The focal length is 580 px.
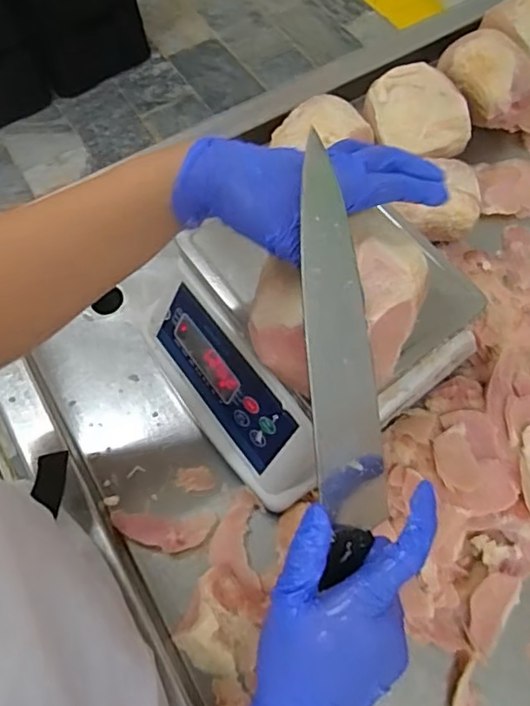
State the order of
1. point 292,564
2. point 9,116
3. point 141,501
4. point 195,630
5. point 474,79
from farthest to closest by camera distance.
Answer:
point 9,116, point 474,79, point 141,501, point 195,630, point 292,564

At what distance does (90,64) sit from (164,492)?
5.640ft

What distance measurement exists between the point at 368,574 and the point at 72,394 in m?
0.360

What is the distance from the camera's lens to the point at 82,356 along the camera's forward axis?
604 millimetres

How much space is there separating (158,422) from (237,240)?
210 millimetres

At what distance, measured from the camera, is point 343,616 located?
341mm

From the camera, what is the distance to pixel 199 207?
32.2cm

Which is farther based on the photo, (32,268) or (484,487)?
(484,487)

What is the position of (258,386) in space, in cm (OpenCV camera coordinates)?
(-0.5, 2.6, 47.7)

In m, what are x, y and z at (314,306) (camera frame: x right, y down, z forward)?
(0.027, -0.026, 0.319)

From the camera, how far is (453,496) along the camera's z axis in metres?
0.507

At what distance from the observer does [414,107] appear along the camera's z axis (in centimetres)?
63.8

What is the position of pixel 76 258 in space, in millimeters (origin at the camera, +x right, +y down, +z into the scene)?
(-115, -59, 354)

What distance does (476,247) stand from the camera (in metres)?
0.644

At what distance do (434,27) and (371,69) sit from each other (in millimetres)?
127

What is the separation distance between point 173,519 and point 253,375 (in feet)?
0.508

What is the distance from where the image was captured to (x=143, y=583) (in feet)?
1.694

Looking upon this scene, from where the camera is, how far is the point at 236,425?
1.665ft

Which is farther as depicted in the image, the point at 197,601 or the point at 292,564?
the point at 197,601

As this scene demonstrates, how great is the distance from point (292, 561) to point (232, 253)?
0.239 metres

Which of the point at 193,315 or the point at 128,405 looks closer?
the point at 193,315

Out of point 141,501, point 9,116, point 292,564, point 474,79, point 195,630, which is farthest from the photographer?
point 9,116

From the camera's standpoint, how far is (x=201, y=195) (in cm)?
31.7
